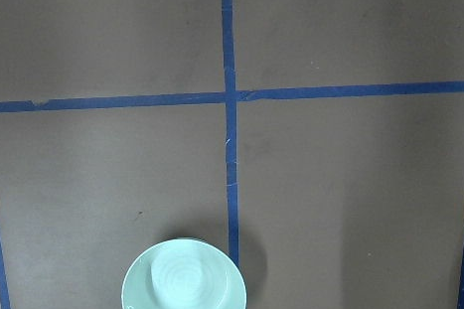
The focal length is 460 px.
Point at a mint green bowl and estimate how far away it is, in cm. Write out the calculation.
Position in the image: (183, 297)
Opposite edges: (121, 297), (246, 297)
Size in the image = 246 − 121 = 125 px
Actual size ≈ 12.0 cm
Depth = focal length × actual size / size in the image = 460 × 12.0 / 125 = 44.2 cm
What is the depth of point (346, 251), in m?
0.469
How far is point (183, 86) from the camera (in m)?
0.436
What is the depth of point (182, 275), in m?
0.478
